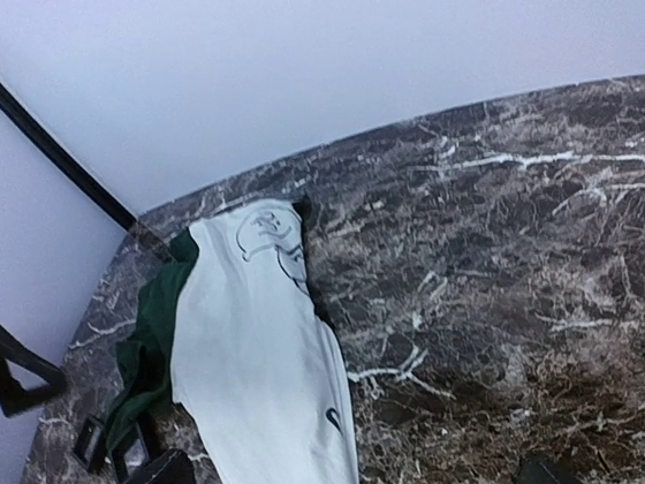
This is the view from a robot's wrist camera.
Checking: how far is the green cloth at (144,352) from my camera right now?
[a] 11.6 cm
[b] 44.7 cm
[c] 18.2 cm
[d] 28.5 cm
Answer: b
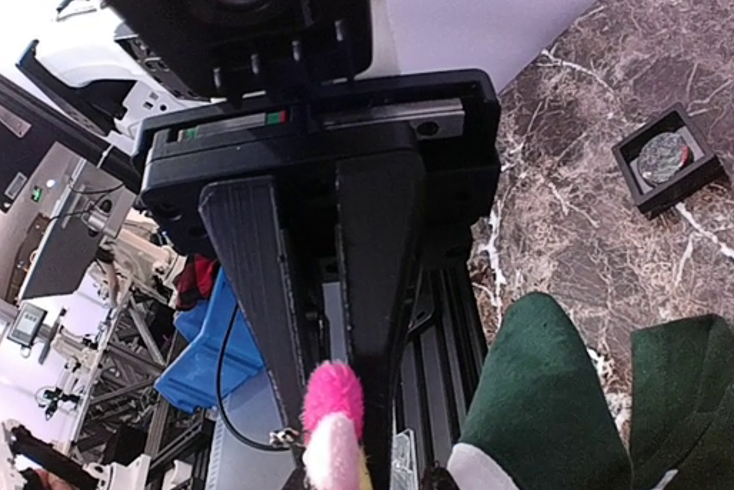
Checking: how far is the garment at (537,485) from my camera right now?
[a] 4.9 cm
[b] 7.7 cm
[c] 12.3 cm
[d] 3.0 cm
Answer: c
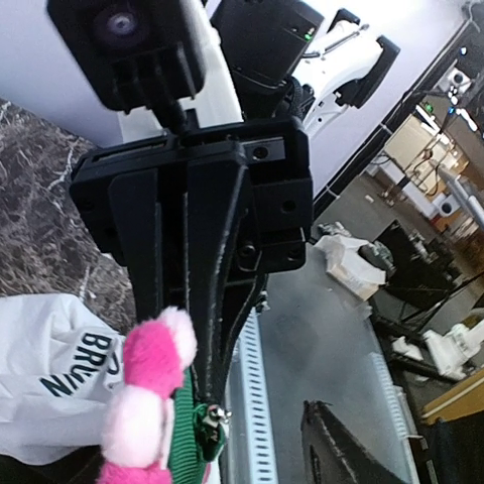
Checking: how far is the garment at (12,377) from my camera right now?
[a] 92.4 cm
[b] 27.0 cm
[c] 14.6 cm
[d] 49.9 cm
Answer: b
